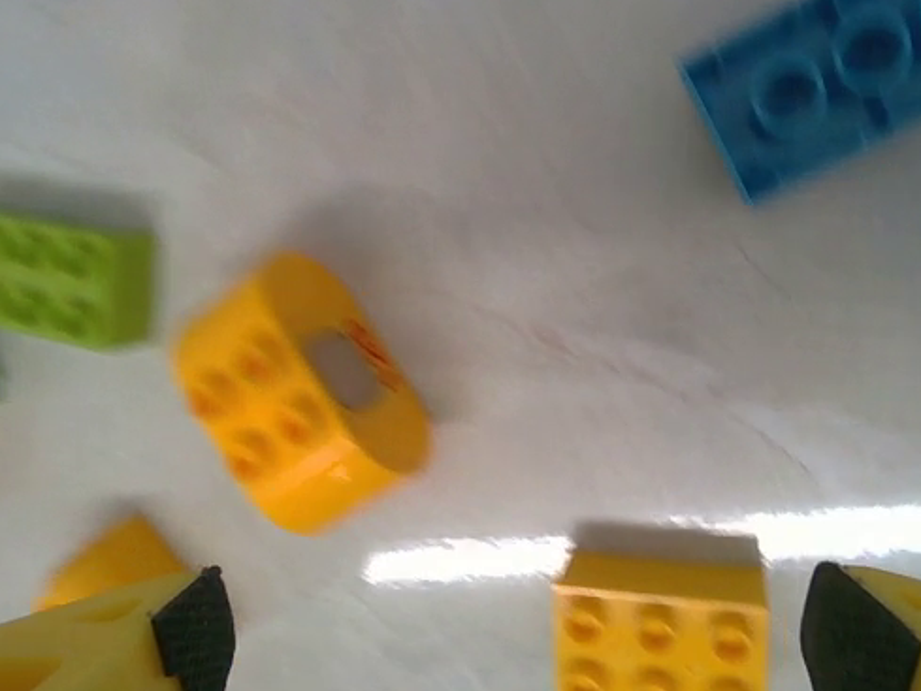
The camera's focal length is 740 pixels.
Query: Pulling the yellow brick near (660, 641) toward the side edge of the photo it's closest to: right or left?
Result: right
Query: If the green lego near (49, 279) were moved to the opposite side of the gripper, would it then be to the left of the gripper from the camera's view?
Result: no
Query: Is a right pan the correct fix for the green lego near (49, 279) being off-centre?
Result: no
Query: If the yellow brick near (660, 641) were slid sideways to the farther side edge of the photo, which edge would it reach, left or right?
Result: left
